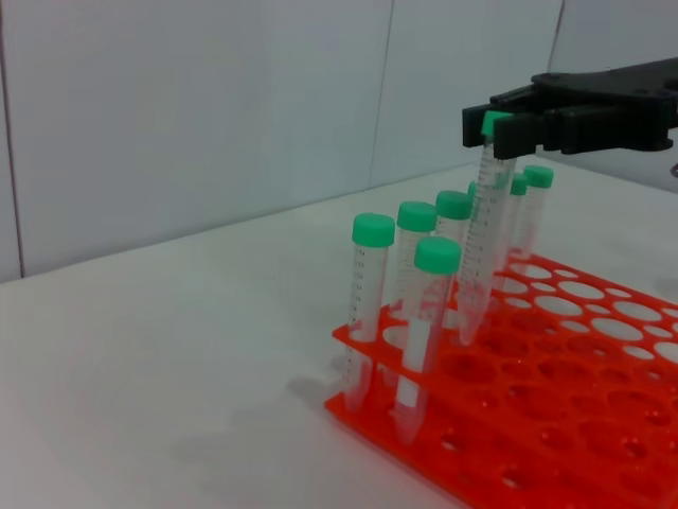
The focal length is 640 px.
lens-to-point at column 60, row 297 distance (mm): 449
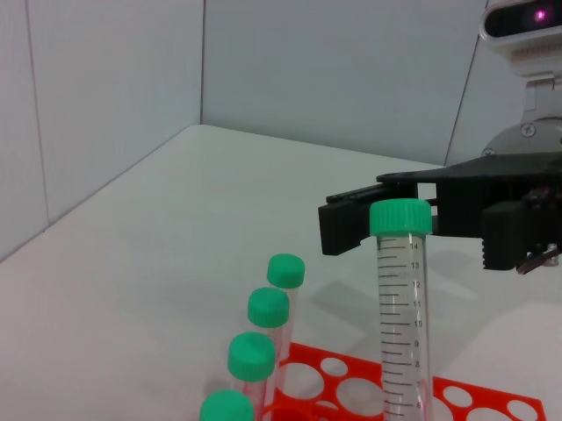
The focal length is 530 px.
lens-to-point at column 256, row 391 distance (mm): 235
